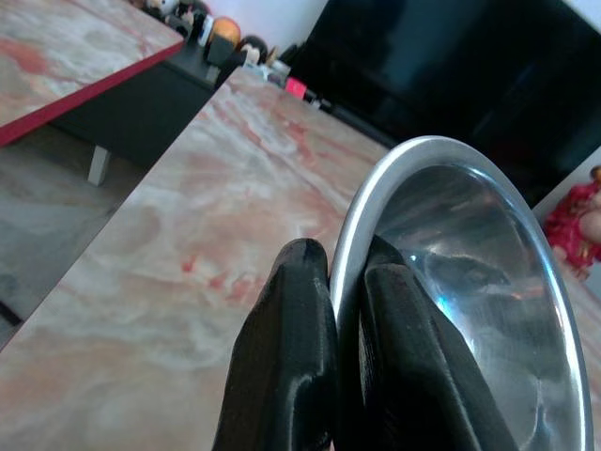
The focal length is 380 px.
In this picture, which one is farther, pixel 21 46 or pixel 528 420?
pixel 21 46

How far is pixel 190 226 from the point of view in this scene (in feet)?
1.009

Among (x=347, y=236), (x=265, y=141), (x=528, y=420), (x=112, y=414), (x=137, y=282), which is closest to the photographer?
(x=347, y=236)

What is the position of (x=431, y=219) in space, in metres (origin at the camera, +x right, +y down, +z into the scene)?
(0.049, -0.003, 0.146)

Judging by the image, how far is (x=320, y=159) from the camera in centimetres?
57.4

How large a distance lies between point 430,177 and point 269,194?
0.976 ft

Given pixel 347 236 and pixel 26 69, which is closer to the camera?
pixel 347 236

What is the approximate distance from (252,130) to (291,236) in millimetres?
217

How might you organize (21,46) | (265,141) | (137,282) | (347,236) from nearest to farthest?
(347,236), (137,282), (21,46), (265,141)

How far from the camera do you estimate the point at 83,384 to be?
0.182 metres

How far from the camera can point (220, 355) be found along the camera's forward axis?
23.2cm

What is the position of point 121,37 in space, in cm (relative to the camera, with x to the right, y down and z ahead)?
(-25.8, -27.0, 53.8)

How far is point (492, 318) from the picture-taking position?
15.6cm

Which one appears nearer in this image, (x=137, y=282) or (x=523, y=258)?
(x=523, y=258)

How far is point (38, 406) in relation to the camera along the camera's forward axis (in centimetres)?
16.8

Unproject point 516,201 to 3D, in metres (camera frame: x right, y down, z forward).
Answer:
(0.082, -0.010, 0.146)

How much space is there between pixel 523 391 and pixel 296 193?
13.15 inches

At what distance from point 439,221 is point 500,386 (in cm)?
6.8

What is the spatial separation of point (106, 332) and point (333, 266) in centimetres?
17.7

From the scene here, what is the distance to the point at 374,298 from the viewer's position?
0.070 metres

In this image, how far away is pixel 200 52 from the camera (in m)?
1.198

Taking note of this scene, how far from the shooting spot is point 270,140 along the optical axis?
0.532m

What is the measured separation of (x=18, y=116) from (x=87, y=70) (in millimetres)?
138
